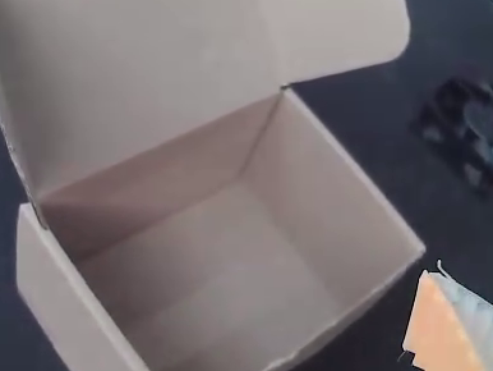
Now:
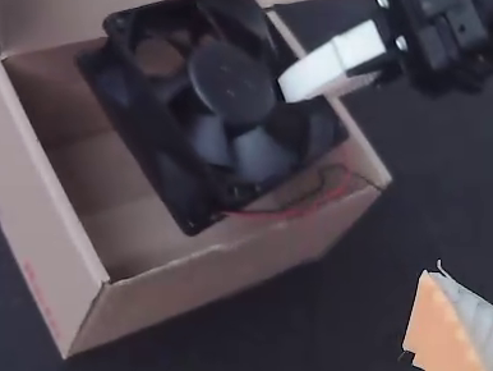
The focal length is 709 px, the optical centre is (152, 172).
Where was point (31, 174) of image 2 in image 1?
[87, 321]
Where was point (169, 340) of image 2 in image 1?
out of view
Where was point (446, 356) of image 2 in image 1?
on the gripper
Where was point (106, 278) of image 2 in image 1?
out of view
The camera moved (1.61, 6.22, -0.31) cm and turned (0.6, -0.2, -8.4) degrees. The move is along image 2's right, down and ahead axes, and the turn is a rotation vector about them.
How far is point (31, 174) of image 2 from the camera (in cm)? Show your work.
Same point in image 1: (87, 321)
Lens distortion: small
Without the rotation = (87, 321) rotated by (-0.6, 0.2, 8.4) degrees = (68, 318)
Parallax in y = 318 − 174 = 144 px
Pixels from centre = 318 − 172 = 146 px
Depth = (focal length × move down − pixels from centre × move ahead) / parallax = (709 × 6.22 − 146 × (-0.31)) / 144 = (4409.98 − (-45.26)) / 144 = 4455.24 / 144 = 30.9 cm
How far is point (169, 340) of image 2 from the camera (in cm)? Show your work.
Same point in image 1: out of view, so can't triangulate
Depth ≈ 36.8 cm
